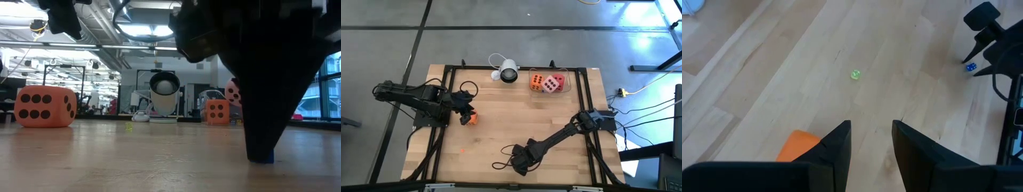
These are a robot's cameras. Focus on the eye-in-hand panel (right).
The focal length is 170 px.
- forward distance from the jaw tips along the gripper's pointing direction to the tiny green die at [856, 75]: 21.8 centimeters
- lateral move to align with the tiny green die at [856, 75]: 0.7 centimeters left
